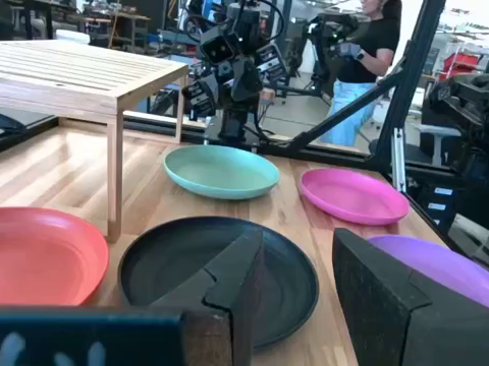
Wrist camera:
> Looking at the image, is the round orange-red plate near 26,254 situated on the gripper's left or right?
Left.
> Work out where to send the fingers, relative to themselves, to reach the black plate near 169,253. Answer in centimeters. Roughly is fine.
Left 13 cm, down 14 cm, forward 22 cm.
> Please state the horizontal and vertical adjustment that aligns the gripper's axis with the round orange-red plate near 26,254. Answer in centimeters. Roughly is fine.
Left 26 cm, down 12 cm.
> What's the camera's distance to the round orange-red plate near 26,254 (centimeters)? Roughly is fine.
33 cm.
